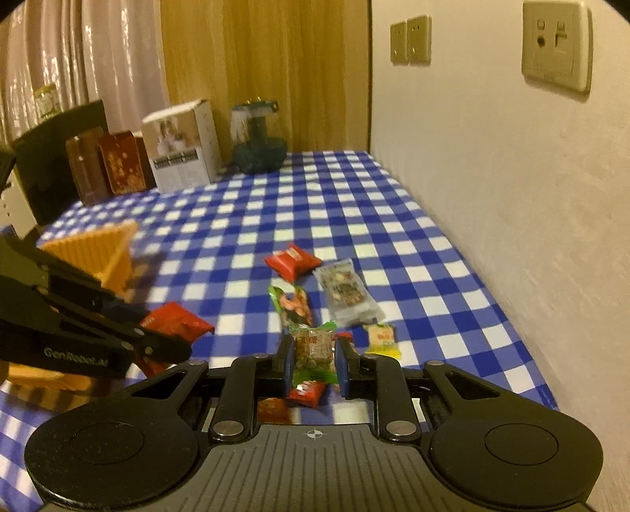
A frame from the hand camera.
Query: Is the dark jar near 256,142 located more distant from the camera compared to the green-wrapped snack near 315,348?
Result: Yes
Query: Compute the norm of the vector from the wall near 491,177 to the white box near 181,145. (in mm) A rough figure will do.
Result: 571
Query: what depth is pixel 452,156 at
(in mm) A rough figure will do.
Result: 360
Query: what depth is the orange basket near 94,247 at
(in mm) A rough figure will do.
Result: 365
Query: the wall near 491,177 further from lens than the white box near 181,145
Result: No
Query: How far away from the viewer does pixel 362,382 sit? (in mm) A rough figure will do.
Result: 87
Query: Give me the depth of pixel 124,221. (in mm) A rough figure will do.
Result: 515
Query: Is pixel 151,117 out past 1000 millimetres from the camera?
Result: No
